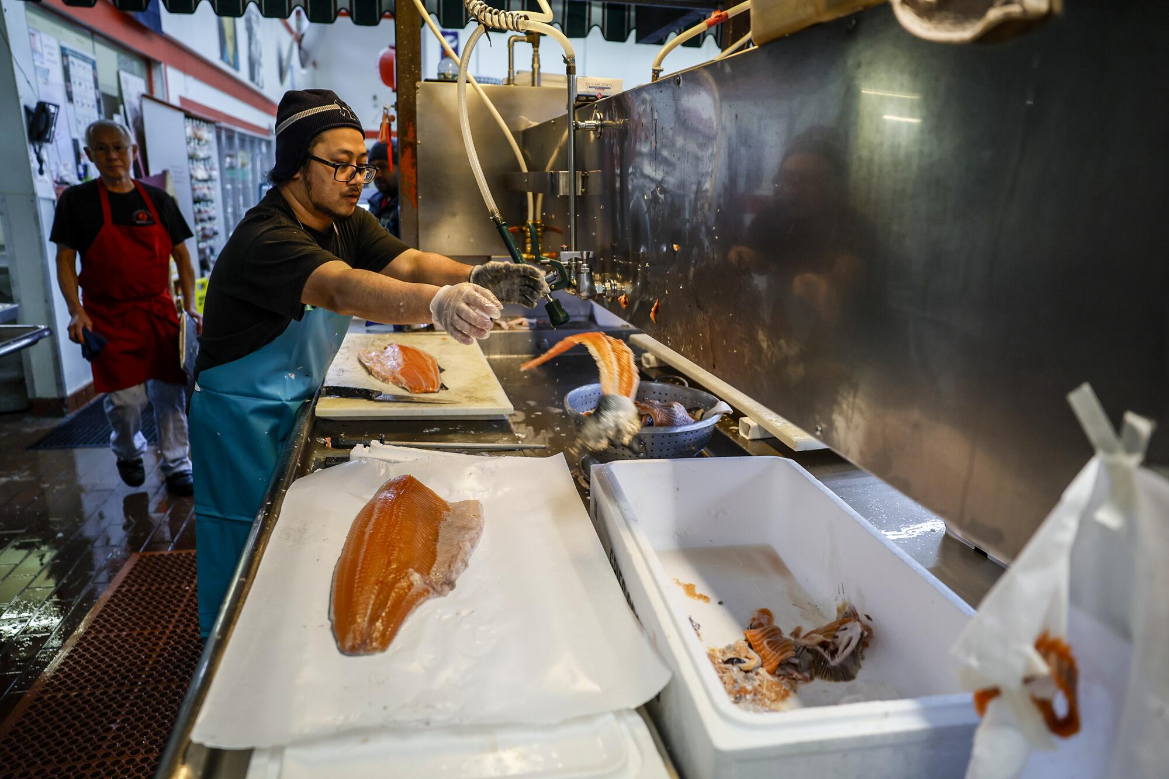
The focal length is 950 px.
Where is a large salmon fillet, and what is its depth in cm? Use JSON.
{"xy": [398, 560], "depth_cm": 189.2}
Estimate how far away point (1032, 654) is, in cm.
121.2
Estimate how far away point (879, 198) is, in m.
1.46
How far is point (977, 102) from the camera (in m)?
1.31
